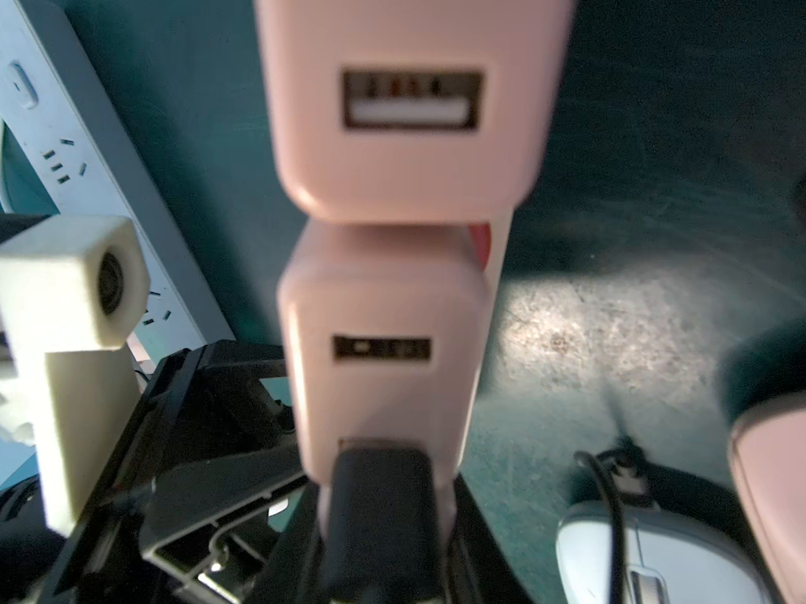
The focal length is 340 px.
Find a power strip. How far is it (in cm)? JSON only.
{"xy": [18, 39], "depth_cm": 16.4}
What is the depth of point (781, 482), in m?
0.083
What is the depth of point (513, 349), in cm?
12.8
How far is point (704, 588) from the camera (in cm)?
10.7
